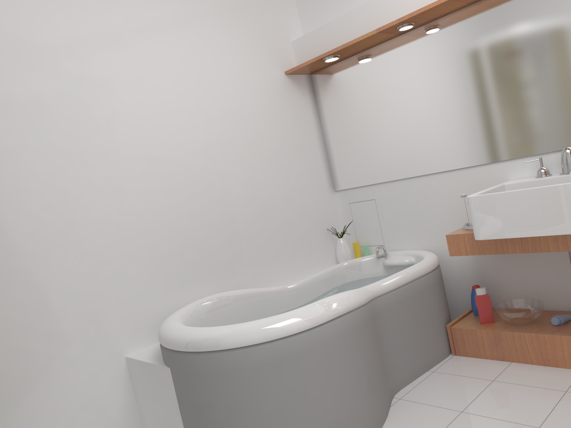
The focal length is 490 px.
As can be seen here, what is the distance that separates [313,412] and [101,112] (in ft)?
5.88

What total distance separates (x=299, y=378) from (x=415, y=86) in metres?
1.98

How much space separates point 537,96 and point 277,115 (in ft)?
5.24

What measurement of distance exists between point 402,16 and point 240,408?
221 cm

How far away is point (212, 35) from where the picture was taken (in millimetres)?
3095

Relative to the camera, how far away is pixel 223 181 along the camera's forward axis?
303cm

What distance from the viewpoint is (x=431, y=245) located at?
3233 mm

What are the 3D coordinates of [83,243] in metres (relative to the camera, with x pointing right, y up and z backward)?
(-0.99, -0.14, -2.43)

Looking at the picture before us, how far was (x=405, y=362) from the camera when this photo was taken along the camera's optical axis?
103 inches

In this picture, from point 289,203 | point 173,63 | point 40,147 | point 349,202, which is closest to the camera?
point 40,147

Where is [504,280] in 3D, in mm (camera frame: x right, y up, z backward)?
(1297, -394, -2924)

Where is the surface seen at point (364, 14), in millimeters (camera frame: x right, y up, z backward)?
(493, 1250, -3092)

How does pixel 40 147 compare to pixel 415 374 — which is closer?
pixel 40 147

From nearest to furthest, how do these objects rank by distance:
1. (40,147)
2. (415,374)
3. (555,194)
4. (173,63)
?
(555,194) < (40,147) < (415,374) < (173,63)

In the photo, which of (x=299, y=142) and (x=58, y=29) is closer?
(x=58, y=29)

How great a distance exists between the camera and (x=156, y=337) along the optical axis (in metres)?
2.64

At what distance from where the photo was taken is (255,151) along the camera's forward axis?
323 cm

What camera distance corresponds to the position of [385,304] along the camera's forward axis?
8.38 feet

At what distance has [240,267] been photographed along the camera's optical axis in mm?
3055

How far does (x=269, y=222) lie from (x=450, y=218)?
1151 millimetres

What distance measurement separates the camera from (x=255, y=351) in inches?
76.7

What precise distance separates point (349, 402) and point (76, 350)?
1.30 m

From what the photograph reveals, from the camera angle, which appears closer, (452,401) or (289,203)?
(452,401)
